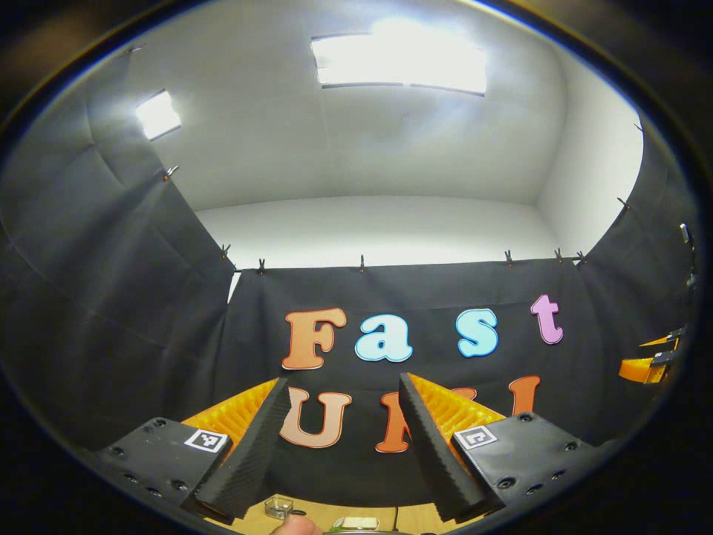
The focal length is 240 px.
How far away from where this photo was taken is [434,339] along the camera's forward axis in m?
0.680

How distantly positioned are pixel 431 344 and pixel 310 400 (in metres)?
0.409

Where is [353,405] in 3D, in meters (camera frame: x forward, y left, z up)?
(0.572, -0.001, -0.445)

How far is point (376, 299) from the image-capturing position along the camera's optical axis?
782 millimetres

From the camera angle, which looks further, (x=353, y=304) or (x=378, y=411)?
(x=353, y=304)

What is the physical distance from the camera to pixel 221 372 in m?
0.642

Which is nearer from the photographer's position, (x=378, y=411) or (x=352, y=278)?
(x=378, y=411)

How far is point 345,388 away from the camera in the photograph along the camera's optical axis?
0.605 m

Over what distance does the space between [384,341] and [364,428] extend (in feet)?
1.027

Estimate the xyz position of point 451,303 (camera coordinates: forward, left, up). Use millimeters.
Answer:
(744, -322, -136)

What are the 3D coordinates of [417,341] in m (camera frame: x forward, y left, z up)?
(0.681, -0.191, -0.256)

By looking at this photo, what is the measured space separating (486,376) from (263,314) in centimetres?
76.6

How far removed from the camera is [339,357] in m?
0.676

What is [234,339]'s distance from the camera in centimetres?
70.5

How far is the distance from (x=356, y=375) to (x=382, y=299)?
295mm

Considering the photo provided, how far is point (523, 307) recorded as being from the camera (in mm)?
688

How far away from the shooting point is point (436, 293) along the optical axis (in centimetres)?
77.2

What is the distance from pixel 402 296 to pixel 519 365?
19.25 inches

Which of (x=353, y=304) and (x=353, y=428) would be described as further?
(x=353, y=304)

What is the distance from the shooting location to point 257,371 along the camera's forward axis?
0.663m

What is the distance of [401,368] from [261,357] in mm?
453
